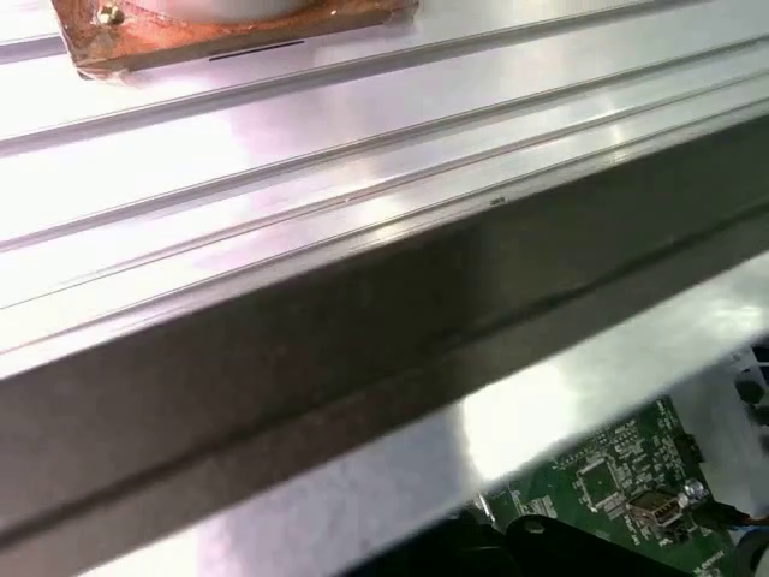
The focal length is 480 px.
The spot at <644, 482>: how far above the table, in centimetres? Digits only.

1.6

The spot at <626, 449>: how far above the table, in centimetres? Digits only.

1.6

